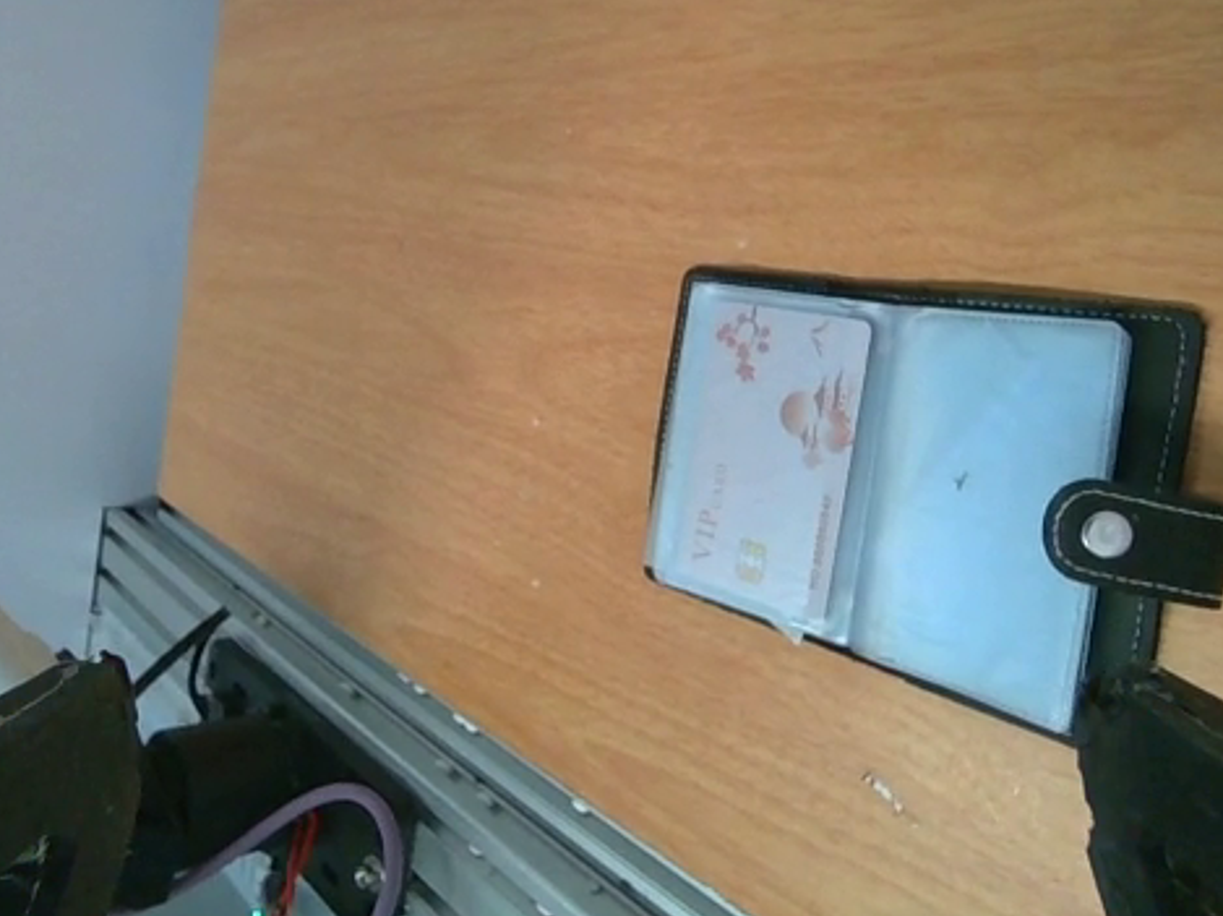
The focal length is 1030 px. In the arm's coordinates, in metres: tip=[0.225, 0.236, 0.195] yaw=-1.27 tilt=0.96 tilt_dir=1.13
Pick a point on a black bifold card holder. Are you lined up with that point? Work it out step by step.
Black bifold card holder: pixel (921, 478)
Spot straight below the gripper: (1196, 598)
Gap right in the picture ≈ -0.068 m
Gap up in the picture ≈ 0.025 m
Picture right, in the arm's axes = (cos(yaw), sin(yaw)) = (cos(-1.27), sin(-1.27)) = (0.296, -0.955)
Picture up, in the arm's axes = (-sin(yaw), cos(yaw)) = (0.955, 0.296)
Move = gap right · picture right + gap up · picture up = -0.068 · (0.296, -0.955) + 0.025 · (0.955, 0.296) = (0.004, 0.072) m
New position = tip + move = (0.225, 0.236) + (0.004, 0.072) = (0.229, 0.308) m
Distance to move = √(0.004² + 0.072²) = 0.072 m
Lined up (within 0.02 m)? 0.072 ≥ 0.02, so no
